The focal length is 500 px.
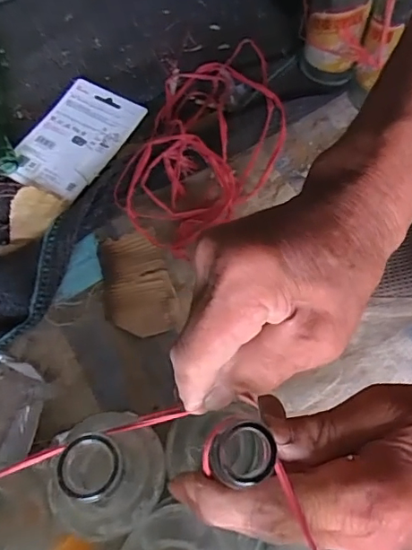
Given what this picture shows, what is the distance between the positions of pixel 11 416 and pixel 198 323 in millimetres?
337

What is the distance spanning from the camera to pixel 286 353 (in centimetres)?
22.9

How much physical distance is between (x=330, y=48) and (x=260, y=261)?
1.403 feet

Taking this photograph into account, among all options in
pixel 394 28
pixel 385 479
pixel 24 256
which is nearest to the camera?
pixel 385 479

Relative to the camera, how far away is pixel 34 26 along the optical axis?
2.223ft

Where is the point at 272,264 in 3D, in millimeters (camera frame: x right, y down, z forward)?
(29, -5, 212)

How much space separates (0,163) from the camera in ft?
1.876

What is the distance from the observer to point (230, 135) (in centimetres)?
56.8

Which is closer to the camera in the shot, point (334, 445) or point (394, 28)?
point (334, 445)

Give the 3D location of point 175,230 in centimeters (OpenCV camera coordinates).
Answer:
(-3.0, -4.9, 53.0)

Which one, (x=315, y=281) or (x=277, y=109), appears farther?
(x=277, y=109)

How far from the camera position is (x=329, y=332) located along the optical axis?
225mm

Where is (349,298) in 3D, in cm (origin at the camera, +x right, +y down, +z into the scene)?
(6.7, 1.0, 22.7)

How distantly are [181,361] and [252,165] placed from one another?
0.388m

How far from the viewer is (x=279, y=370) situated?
23.0cm

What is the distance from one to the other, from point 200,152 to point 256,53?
0.172m

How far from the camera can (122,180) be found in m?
0.544

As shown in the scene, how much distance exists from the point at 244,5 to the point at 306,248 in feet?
1.907

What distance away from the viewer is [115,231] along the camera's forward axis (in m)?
0.562

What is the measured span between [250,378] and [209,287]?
0.153 feet

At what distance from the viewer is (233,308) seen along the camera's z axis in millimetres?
213

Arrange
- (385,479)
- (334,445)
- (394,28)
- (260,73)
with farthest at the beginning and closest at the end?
1. (260,73)
2. (394,28)
3. (334,445)
4. (385,479)

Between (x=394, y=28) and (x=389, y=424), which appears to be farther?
(x=394, y=28)
